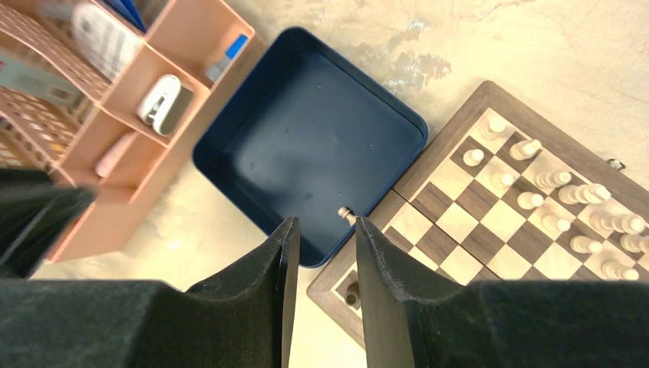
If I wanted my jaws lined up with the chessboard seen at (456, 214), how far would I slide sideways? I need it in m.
0.12 meters right
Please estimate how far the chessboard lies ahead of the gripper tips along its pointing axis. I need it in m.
0.10 meters
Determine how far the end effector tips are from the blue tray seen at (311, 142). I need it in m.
0.24 meters
